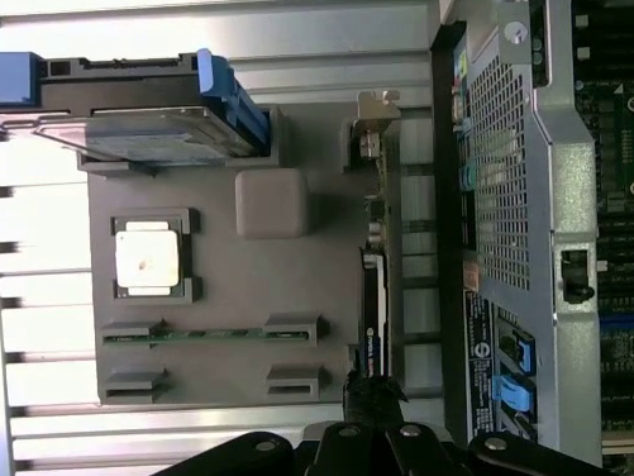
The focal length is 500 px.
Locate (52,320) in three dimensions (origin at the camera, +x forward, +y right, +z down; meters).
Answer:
(0.370, -0.191, 0.060)

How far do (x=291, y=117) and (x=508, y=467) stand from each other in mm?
292

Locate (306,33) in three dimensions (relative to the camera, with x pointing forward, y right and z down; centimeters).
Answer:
(35.2, -0.7, -14.4)

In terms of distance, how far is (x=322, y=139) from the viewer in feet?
1.142

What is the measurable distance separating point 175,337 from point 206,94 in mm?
197

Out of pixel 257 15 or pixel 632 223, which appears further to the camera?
pixel 257 15

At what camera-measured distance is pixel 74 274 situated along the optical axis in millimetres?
369

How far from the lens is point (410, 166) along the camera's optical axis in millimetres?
351

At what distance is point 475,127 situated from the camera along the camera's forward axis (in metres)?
0.288

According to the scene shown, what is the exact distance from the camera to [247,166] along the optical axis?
13.64 inches

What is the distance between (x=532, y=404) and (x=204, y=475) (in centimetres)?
16.1

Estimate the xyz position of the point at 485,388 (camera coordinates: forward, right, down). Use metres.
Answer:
(0.334, 0.116, 0.103)

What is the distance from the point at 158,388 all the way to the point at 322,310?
0.124 metres

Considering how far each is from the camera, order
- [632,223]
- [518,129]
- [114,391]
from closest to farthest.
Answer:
1. [518,129]
2. [632,223]
3. [114,391]

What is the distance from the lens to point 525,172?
0.206 metres

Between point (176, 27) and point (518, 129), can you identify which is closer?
point (518, 129)

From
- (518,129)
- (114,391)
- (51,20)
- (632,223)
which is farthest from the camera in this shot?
(51,20)

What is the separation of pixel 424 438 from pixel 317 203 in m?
0.257

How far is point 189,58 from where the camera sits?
0.666 ft

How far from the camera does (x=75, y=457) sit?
1.218 ft

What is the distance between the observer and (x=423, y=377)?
1.151 feet

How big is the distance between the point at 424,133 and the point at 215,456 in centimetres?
29.3
